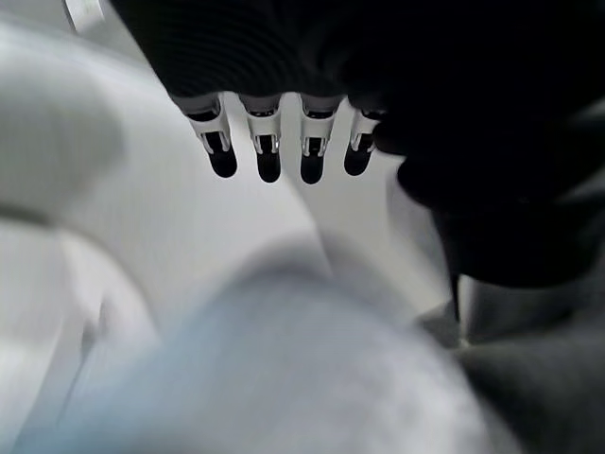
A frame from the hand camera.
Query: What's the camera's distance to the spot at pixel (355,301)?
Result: 14.6 centimeters
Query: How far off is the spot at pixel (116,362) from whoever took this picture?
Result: 21.7 centimeters
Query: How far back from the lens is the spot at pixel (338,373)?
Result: 10.3 centimeters
